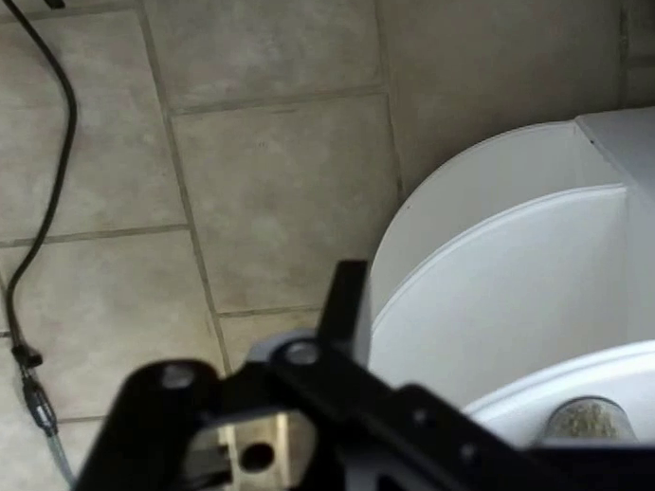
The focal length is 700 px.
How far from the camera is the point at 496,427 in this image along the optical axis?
370 mm

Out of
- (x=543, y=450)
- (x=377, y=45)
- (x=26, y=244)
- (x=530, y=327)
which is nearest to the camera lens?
(x=543, y=450)

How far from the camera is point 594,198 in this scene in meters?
0.586

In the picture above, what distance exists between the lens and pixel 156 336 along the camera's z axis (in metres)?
1.146

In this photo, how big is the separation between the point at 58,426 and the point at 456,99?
2.794ft

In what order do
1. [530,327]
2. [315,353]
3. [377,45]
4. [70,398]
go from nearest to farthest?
[315,353] → [530,327] → [377,45] → [70,398]

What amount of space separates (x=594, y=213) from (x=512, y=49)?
1.230ft

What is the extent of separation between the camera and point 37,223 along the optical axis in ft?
3.598

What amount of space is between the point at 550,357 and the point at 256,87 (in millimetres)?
546

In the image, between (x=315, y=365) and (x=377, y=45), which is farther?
(x=377, y=45)

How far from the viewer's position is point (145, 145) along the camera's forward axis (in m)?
1.019

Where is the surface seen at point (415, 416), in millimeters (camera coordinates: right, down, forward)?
(12, 23, 92)

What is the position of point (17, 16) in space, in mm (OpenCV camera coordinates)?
(-404, -304, 972)

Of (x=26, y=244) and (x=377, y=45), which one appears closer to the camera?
(x=377, y=45)

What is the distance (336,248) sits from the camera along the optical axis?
103.9 centimetres

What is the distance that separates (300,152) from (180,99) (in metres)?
0.176

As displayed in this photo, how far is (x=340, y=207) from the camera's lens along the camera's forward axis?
1.012 meters

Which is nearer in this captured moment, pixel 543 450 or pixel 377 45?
pixel 543 450

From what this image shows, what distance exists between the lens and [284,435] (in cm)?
11.8

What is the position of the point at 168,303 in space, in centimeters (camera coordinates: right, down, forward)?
(-24.0, 8.8, 111.9)

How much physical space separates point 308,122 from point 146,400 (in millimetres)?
882

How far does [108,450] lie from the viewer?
0.098 meters

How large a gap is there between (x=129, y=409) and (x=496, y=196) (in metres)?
0.714
